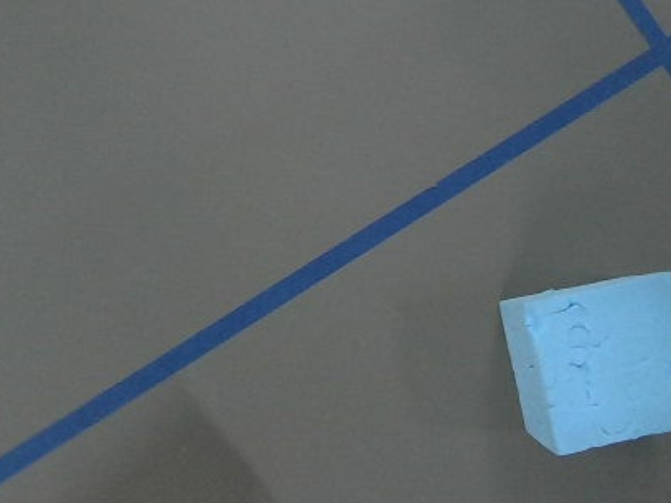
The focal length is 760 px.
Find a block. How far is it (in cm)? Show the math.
Position in the image: (604, 361)
Edges: (587, 285), (621, 438)
Size in the image = √((621 − 587)² + (438 − 285)²) = 157 px
Physical size ≈ 5.7 cm
Distance from the camera = focal length × physical size / size in the image = 760 × 5.7 / 157 = 27.6 cm
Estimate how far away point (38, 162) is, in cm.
35.0
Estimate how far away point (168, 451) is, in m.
0.334
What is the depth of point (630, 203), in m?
0.360
